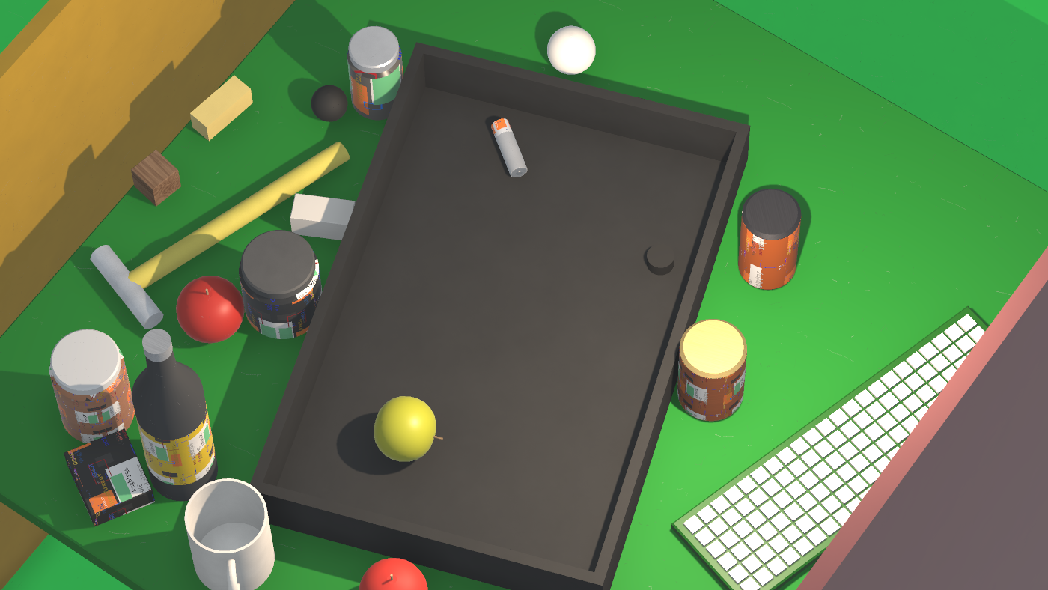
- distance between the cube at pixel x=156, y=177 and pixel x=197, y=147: 0.08 metres
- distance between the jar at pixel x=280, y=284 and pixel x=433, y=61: 0.36 metres
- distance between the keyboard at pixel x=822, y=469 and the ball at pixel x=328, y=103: 0.72 metres
